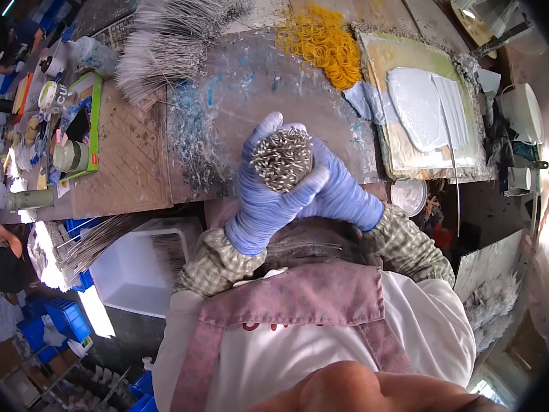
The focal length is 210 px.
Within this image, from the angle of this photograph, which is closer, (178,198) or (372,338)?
(372,338)

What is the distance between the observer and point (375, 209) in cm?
29.8

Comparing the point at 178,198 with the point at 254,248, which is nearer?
the point at 254,248

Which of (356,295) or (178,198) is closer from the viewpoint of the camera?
(356,295)

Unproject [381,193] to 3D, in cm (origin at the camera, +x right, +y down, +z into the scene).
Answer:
(27.8, -3.2, 49.8)

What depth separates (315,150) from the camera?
0.881ft

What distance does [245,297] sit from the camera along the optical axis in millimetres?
266

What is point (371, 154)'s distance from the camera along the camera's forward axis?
1.355ft

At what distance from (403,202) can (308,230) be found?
54.0 centimetres

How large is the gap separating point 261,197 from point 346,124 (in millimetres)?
293

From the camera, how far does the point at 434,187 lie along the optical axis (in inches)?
33.54

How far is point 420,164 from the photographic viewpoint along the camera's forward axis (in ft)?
1.273

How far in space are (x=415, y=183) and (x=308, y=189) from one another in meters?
0.769

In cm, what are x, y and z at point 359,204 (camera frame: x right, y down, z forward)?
(12.7, -0.1, 29.6)

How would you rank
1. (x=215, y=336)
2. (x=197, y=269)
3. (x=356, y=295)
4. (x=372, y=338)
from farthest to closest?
(x=197, y=269)
(x=356, y=295)
(x=215, y=336)
(x=372, y=338)

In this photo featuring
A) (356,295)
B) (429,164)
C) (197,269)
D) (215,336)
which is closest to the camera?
(215,336)

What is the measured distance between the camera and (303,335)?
21.1 centimetres

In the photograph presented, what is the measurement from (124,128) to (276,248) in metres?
0.464

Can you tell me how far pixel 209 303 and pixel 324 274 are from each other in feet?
0.561

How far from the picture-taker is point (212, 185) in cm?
42.4

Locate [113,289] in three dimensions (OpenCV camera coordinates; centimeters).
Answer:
(-87.5, 47.2, 83.9)

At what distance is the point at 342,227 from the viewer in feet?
1.576

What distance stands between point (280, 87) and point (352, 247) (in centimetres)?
37.2
